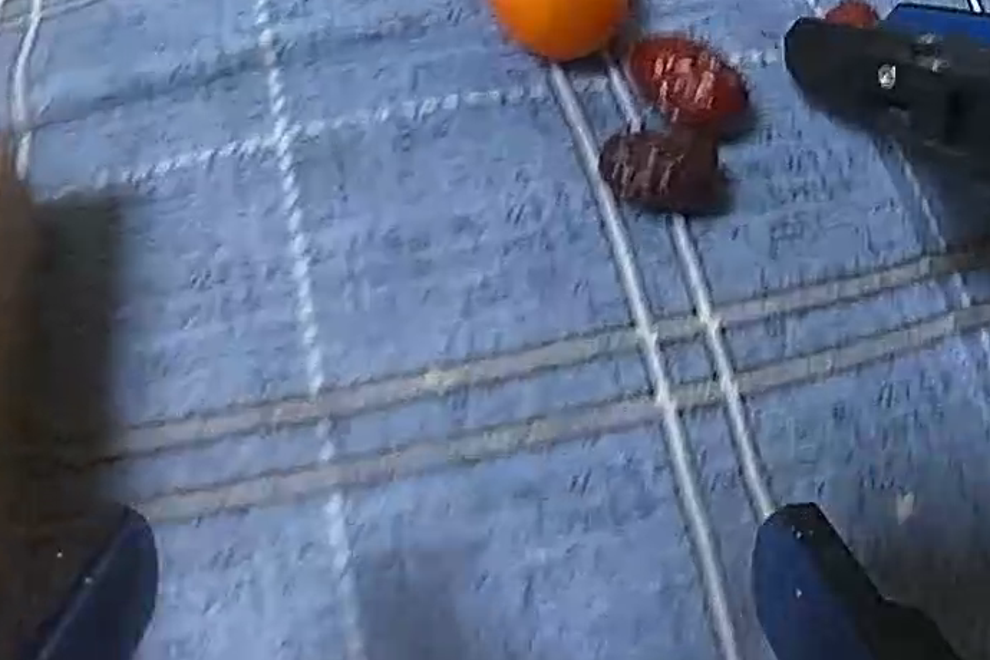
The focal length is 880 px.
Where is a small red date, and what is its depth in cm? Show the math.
Pixel: (692, 85)
Edges: (638, 41), (737, 124)
Apparent size = sqrt((737 - 638)^2 + (124 - 41)^2) = 129 px
Actual size ≈ 3.1 cm
Depth = focal length * actual size / apparent size = 880 * 3.1 / 129 = 21.1 cm
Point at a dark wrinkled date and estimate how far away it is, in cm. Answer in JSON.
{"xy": [652, 170], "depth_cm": 18.8}
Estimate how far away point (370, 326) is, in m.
0.19
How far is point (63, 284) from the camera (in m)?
0.19
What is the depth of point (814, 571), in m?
0.09
